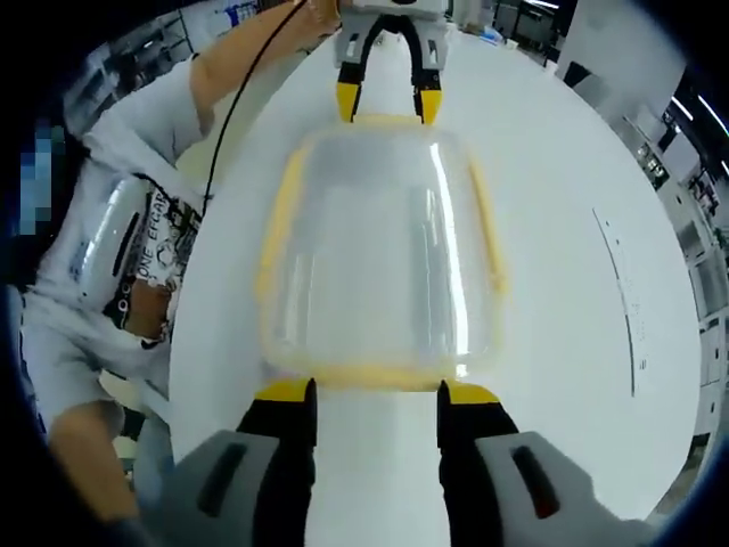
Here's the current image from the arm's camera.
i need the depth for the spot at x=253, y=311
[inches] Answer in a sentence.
The spot at x=253, y=311 has a depth from the camera of 7.5 in.
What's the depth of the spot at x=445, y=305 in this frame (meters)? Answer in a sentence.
In this image, the depth of the spot at x=445, y=305 is roughly 0.194 m.
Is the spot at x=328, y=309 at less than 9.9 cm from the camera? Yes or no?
No
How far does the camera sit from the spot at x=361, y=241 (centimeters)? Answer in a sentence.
The spot at x=361, y=241 lies at roughly 21.7 cm from the camera.
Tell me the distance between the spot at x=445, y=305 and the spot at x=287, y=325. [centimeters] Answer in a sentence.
The actual distance between the spot at x=445, y=305 and the spot at x=287, y=325 is close to 13.3 cm.
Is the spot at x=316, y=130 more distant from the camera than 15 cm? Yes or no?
Yes
